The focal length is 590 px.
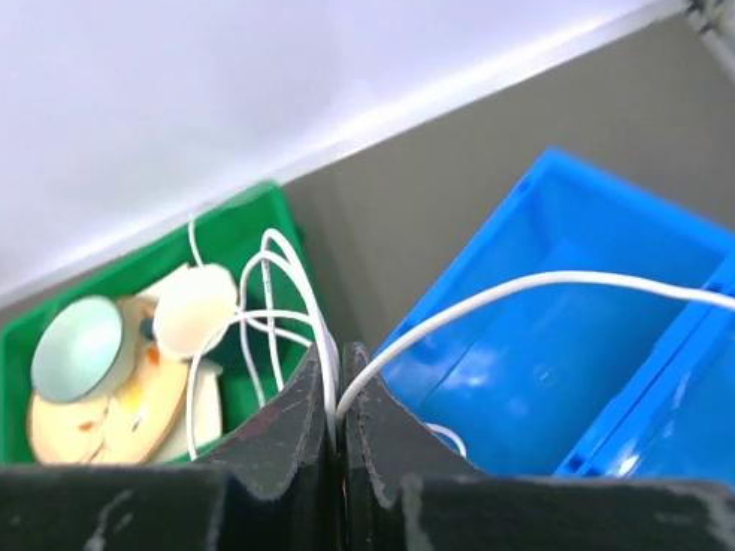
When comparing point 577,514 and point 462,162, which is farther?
point 462,162

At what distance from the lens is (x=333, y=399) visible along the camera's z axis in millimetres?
105

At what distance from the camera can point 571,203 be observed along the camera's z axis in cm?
45.6

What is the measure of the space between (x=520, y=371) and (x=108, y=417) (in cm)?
41.1

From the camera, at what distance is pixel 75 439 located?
0.591 m

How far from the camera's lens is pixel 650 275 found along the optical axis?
1.509 feet

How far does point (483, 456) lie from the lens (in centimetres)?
46.8

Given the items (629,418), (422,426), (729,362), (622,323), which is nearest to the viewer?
(422,426)

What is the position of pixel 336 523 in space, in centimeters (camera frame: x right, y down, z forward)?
(-0.6, 4.5, 10.5)

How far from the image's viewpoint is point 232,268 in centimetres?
63.9

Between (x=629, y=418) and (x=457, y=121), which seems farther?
(x=457, y=121)

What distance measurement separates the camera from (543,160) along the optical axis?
0.432 m

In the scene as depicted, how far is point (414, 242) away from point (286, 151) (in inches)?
7.98

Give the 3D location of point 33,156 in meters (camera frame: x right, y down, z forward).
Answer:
(-0.351, -0.126, 0.603)

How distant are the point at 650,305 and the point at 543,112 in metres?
0.225

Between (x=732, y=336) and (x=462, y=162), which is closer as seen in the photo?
(x=732, y=336)

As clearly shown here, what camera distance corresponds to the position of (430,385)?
0.506m

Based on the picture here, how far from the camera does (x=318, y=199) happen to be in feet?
2.102

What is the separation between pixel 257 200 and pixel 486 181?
230 millimetres

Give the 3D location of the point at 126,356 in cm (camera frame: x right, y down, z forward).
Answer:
(-23.3, 7.8, 55.8)

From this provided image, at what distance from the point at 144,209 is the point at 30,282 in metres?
0.210

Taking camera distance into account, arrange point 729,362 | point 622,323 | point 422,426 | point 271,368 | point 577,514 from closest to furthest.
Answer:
point 577,514, point 422,426, point 729,362, point 622,323, point 271,368

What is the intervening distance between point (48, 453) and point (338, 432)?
0.606 meters
